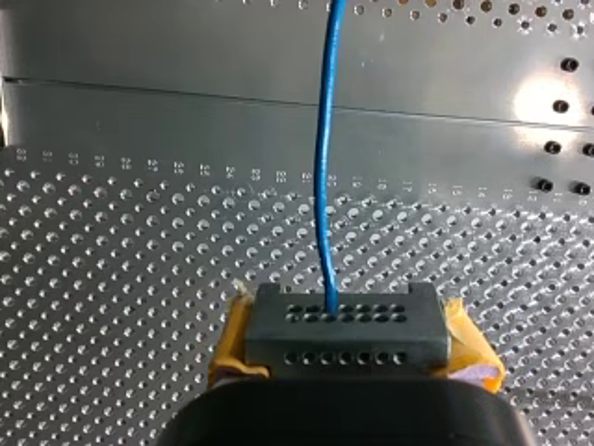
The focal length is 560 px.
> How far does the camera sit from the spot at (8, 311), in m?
0.488
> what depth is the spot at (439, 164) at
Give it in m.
0.431
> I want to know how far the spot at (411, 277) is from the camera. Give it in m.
0.460
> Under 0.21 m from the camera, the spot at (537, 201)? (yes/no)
No
